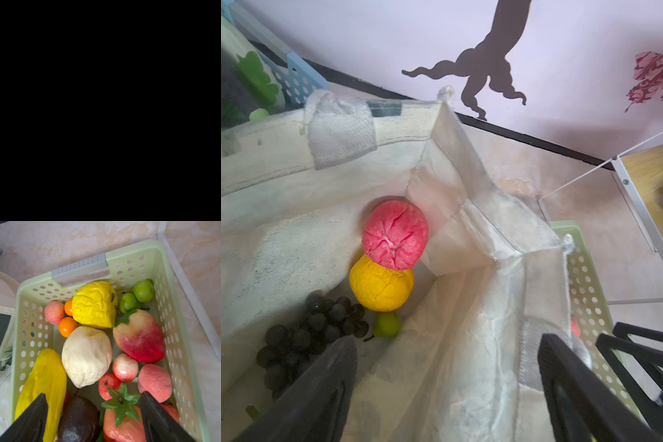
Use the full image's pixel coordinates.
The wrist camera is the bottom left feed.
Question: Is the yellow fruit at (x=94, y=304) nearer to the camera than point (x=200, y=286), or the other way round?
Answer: The yellow fruit at (x=94, y=304)

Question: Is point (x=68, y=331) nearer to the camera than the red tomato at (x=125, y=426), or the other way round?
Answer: The red tomato at (x=125, y=426)

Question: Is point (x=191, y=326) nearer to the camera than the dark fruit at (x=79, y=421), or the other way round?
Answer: The dark fruit at (x=79, y=421)

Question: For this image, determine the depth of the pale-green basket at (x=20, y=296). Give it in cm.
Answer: Approximately 18.7 centimetres

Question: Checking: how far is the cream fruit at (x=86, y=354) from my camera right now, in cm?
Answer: Approximately 16.7 centimetres

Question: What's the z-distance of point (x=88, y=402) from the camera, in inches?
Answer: Approximately 7.4 inches

